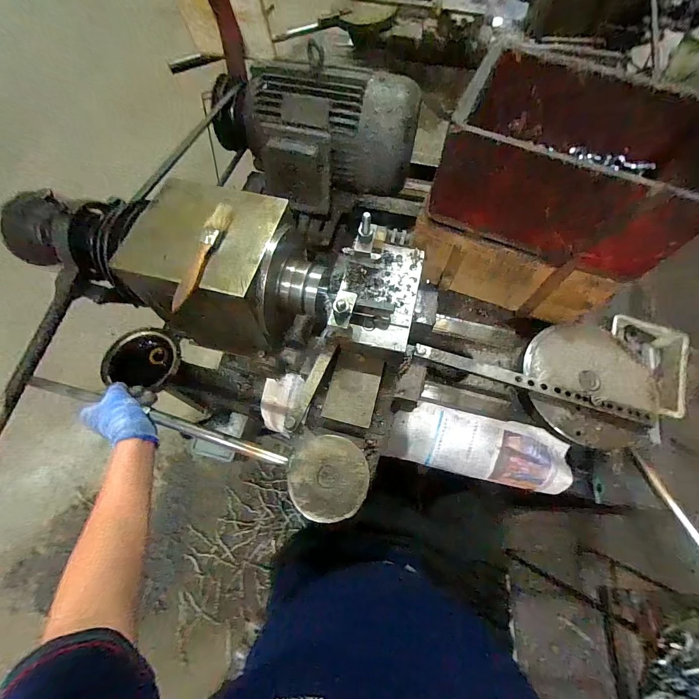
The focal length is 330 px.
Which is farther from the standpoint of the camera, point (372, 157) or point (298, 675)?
point (372, 157)

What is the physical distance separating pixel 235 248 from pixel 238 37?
636 mm

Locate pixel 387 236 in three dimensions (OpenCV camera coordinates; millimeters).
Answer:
(64, -190, 555)

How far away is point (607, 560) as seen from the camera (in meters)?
1.00

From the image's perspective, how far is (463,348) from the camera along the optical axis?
559mm

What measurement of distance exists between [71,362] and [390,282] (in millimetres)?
504

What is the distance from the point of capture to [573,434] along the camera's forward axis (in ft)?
1.50

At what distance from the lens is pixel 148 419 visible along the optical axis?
1.514 ft

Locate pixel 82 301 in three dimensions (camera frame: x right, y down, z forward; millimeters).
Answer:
(-406, -73, 504)

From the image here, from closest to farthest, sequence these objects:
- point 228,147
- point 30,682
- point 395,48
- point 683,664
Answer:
point 30,682
point 683,664
point 228,147
point 395,48

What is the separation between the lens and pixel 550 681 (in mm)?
972

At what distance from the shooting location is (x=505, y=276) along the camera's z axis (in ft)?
2.04

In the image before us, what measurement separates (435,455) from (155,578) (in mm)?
1108

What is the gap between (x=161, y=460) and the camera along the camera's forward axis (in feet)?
4.05

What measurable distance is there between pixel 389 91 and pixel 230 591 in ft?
4.66

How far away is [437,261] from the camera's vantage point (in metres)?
0.65

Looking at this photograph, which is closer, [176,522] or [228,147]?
[228,147]

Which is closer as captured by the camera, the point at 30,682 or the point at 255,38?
the point at 30,682

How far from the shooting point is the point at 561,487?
21.63 inches

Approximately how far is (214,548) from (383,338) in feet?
3.65

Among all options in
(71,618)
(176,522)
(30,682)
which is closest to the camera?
(30,682)

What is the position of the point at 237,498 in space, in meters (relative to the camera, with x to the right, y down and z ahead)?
(-0.409, 0.546, 1.214)

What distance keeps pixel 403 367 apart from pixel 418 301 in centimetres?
12.1
